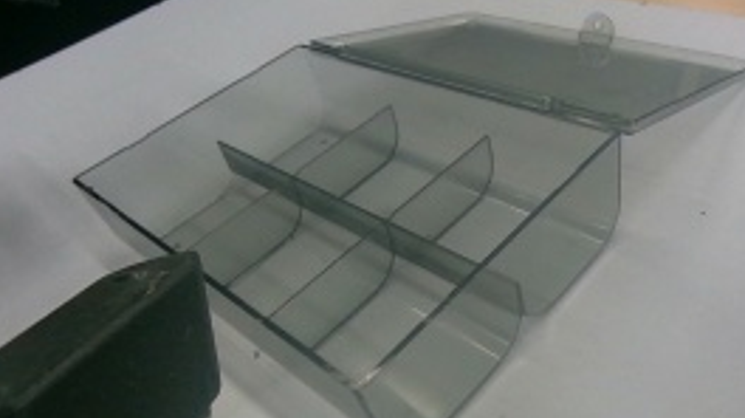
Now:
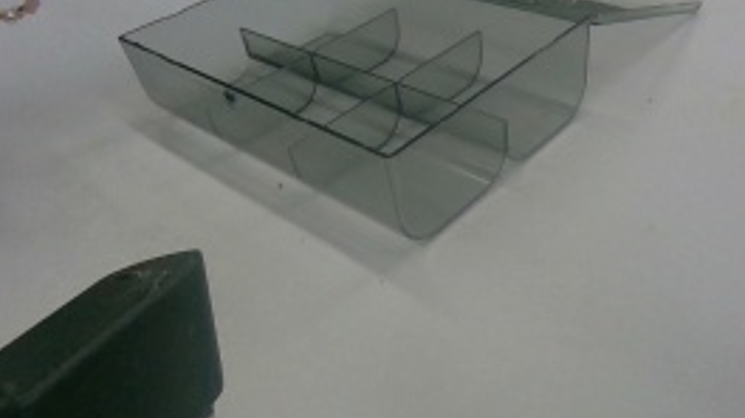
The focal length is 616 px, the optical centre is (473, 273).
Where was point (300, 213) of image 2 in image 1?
[276, 396]
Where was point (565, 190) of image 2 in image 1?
[600, 360]
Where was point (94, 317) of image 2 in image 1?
on the gripper
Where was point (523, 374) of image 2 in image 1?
out of view
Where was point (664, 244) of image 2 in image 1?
out of view
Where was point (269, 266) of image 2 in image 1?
out of view
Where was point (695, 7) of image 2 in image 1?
out of view
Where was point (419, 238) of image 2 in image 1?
out of view
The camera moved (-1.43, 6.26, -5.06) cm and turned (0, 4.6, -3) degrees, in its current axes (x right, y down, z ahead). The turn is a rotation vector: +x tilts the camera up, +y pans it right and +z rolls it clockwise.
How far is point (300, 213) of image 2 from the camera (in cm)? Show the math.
Match in image 1: (276, 396)
Lens distortion: small
With the camera's turn undone = (276, 396) rotated by (0, -4.6, 3) degrees = (213, 388)
Parallax in y = 388 - 213 = 175 px
Pixels from centre = 388 - 273 = 115 px
Depth = (focal length * move down - pixels from centre * move ahead) / parallax = (616 * 6.26 - 115 * (-5.06)) / 175 = (3856.16 - (-581.9)) / 175 = 4438.06 / 175 = 25.4 cm
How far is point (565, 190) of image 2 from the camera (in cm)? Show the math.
Match in image 1: (600, 360)
Lens distortion: small
With the camera's turn undone = (600, 360) rotated by (0, -4.6, 3) degrees = (545, 364)
Parallax in y = 364 - 190 = 174 px
Pixels from centre = 364 - 273 = 91 px
Depth = (focal length * move down - pixels from centre * move ahead) / parallax = (616 * 6.26 - 91 * (-5.06)) / 174 = (3856.16 - (-460.46)) / 174 = 4316.62 / 174 = 24.8 cm
